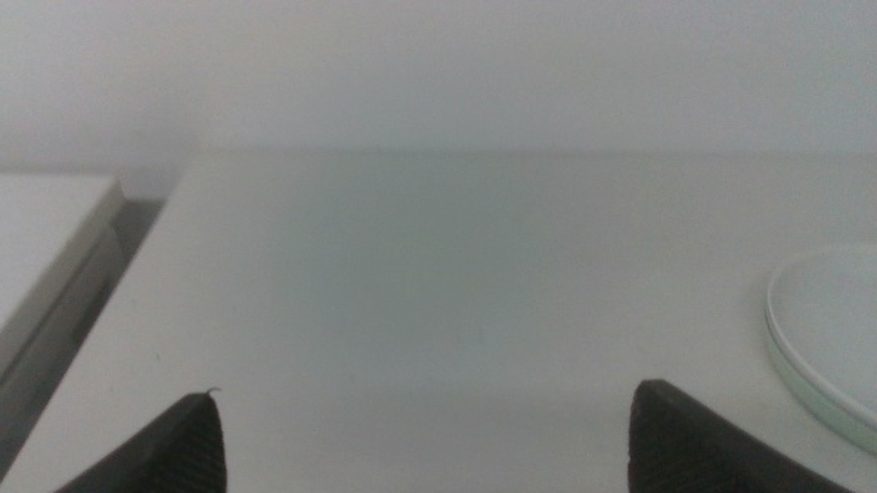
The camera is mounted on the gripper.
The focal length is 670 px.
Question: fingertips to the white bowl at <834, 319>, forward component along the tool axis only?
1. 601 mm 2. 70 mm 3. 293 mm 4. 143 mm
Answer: 3

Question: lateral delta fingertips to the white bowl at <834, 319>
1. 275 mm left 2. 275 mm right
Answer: 2

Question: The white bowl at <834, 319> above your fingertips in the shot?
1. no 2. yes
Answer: 2

